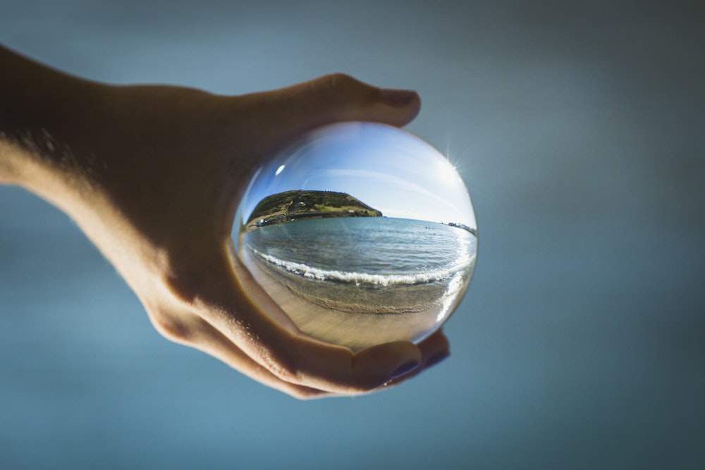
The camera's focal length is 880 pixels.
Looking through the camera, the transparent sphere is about 29 centimetres away.
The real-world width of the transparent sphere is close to 8 centimetres.
